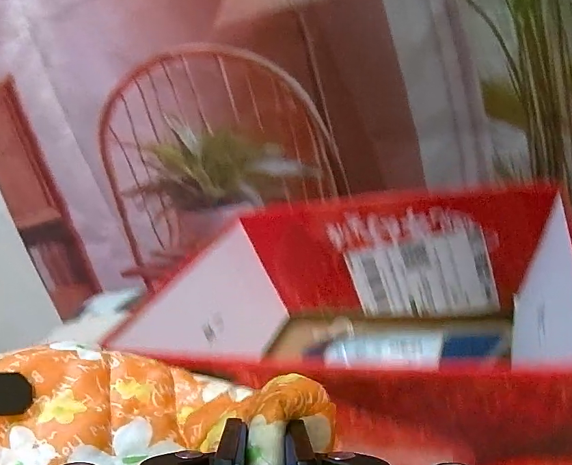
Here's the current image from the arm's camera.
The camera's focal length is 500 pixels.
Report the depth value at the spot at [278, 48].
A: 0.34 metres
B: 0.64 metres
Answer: B
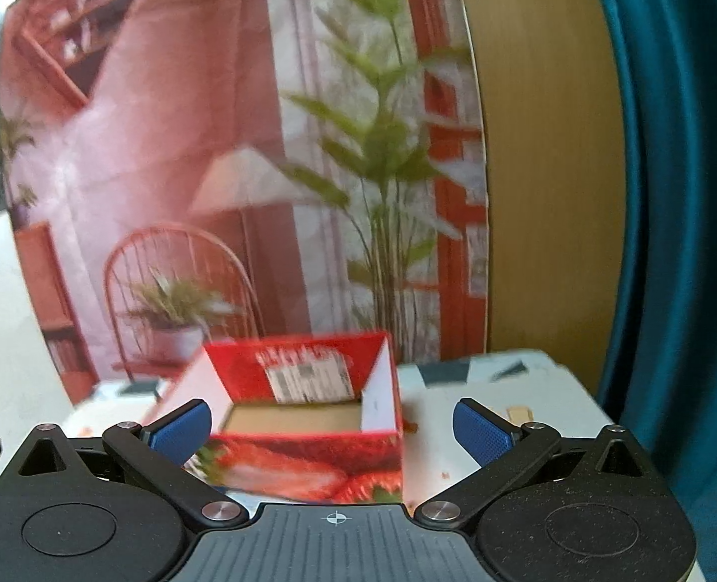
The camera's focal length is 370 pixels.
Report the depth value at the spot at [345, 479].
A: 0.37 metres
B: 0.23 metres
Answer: A
